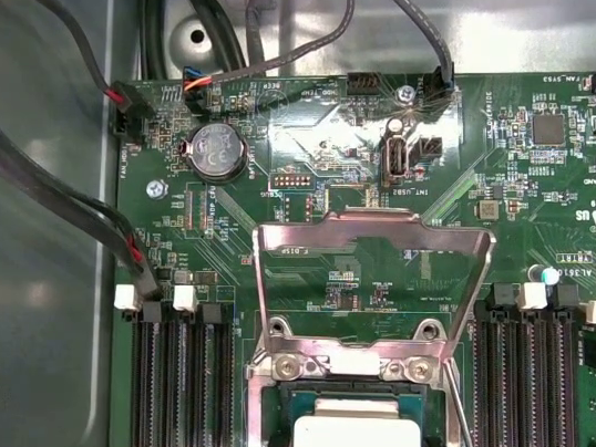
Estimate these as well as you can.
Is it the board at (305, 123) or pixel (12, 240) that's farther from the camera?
The board at (305, 123).
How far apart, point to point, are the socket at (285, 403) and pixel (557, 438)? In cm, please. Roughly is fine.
Around 9 cm.
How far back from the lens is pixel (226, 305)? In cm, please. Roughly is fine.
Around 16 cm.
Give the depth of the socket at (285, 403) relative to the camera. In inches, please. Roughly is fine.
Around 6 in.
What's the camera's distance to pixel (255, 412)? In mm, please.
Around 156 mm.
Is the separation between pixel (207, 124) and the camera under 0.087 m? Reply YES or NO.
NO.
